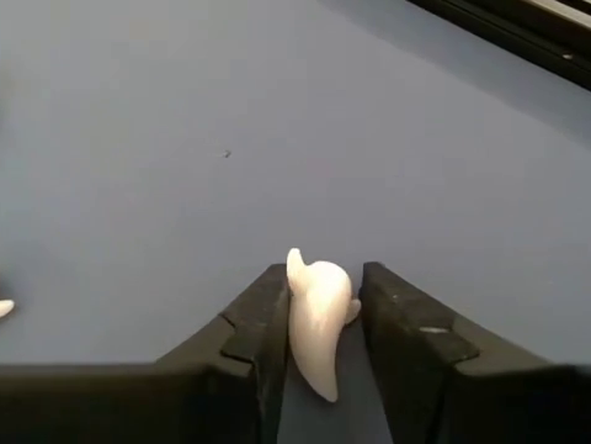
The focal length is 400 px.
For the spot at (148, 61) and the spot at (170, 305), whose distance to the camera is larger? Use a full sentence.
Of the spot at (148, 61) and the spot at (170, 305), the one sitting further away is the spot at (148, 61).

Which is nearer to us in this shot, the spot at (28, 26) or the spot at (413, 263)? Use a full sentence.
Measured from the camera, the closer of the spot at (28, 26) and the spot at (413, 263) is the spot at (413, 263).

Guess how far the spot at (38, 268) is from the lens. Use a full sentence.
The z-distance from the camera to the spot at (38, 268) is 4.4 in.

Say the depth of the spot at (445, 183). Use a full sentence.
Relative to the camera, the spot at (445, 183) sits at a depth of 4.9 in.

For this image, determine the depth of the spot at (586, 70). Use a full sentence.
The spot at (586, 70) lies at roughly 5.5 in from the camera.

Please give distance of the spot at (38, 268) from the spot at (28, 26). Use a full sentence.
The spot at (28, 26) lies at a distance from the spot at (38, 268) of about 4.1 in.

